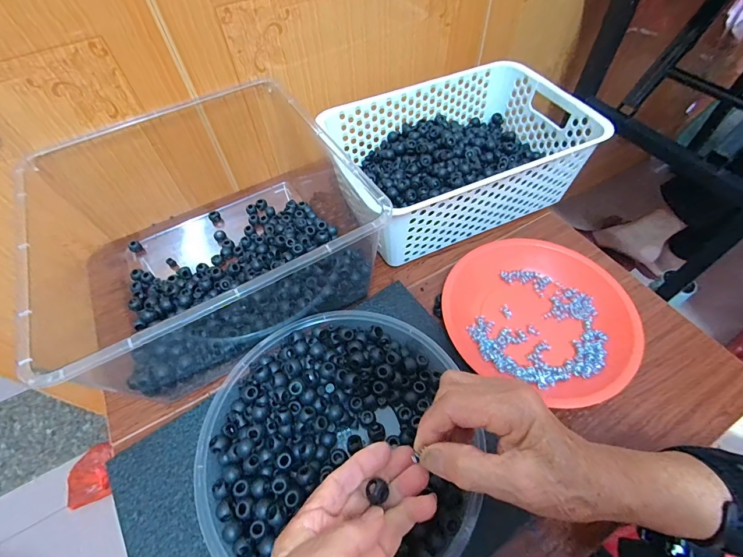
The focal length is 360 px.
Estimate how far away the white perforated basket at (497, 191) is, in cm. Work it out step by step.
Edge pixels: (387, 224), (614, 133)
Physical size ≈ 32.3 cm
Size in the image = sqrt((614 - 387)^2 + (224 - 133)^2) = 245 px
Distance = focal length * physical size / size in the image = 360 * 32.3 / 245 = 47.5 cm
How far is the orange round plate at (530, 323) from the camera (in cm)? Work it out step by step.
Edge pixels: (444, 323), (642, 323)
Physical size ≈ 21.9 cm
Size in the image = 642 - 444 = 198 px
Distance = focal length * physical size / size in the image = 360 * 21.9 / 198 = 39.8 cm
